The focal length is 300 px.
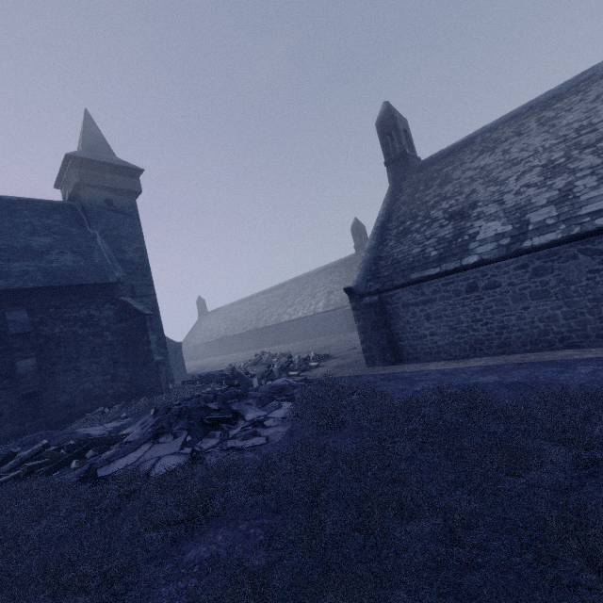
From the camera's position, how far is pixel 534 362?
24.9 ft

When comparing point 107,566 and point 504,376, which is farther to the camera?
point 504,376

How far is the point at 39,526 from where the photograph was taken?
4.53 metres

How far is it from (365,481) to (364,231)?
118ft

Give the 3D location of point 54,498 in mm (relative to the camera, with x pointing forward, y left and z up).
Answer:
(5398, 4428, -3534)

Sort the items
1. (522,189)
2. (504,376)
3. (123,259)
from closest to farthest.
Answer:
(504,376) → (522,189) → (123,259)

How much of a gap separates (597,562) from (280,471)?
3463 mm

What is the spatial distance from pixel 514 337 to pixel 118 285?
723 inches

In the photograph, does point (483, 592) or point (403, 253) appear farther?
point (403, 253)

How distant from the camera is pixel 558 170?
927cm

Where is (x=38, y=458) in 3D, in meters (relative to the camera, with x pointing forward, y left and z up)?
(8.80, 7.68, -4.58)

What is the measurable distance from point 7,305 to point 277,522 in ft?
53.4

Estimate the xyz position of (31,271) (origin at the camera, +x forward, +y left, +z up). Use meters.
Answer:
(14.56, 13.04, 1.43)

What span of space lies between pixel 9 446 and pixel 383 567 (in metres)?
13.6

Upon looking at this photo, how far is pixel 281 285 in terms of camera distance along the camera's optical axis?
1879 inches

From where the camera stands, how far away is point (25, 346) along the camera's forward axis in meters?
12.8

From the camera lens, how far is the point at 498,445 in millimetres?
3568

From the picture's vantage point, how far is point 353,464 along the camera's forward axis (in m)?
4.17

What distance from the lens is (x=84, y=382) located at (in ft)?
48.5

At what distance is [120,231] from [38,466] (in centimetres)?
1570

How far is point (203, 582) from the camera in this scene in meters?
3.16

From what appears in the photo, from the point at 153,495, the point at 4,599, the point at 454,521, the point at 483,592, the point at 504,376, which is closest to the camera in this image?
the point at 483,592

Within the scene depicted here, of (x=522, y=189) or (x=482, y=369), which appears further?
(x=522, y=189)
